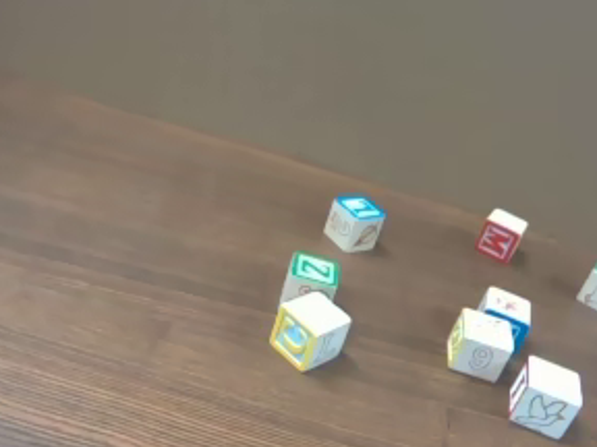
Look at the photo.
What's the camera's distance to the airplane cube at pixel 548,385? Roughly 37.6 cm.
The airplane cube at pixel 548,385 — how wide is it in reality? Roughly 3.6 cm.
